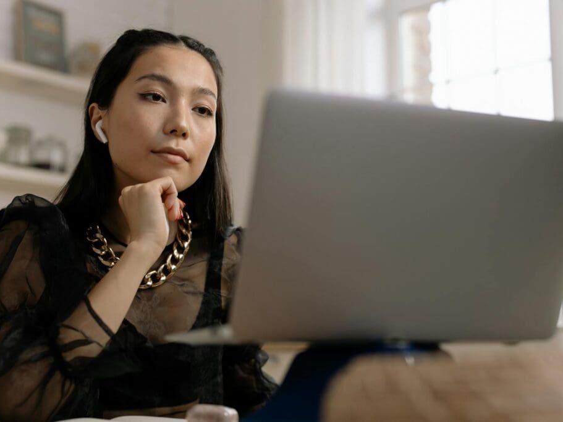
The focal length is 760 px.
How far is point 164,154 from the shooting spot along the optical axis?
1.45m

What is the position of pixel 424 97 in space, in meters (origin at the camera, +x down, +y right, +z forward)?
(-0.49, 0.62, 3.26)

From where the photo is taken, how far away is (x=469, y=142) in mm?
778

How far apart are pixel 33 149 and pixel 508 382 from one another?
3097mm

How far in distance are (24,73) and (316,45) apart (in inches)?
50.3

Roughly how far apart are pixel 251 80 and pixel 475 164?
3.00 metres

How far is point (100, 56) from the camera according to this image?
3.68 meters

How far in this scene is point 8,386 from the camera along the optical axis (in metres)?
1.19

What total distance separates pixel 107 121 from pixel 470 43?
79.4 inches

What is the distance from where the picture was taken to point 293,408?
787 mm

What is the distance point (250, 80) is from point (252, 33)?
0.25 m

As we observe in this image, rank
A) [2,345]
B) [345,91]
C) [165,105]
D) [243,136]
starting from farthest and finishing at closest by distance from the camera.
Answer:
[243,136] > [345,91] > [165,105] > [2,345]

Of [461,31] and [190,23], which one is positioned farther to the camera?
[190,23]

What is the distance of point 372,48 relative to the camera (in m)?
3.36

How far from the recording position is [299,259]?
732 mm

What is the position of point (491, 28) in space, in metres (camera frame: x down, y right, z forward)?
(-0.74, 0.85, 3.06)

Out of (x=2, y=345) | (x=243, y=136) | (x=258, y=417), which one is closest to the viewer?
(x=258, y=417)

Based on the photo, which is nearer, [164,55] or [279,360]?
[164,55]

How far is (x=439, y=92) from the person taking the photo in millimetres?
3224

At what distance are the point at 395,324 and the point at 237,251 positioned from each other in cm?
87

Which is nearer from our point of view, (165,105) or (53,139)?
(165,105)

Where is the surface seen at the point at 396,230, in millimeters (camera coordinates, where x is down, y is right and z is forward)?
(20, 116, 760)

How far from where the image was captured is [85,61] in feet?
11.9
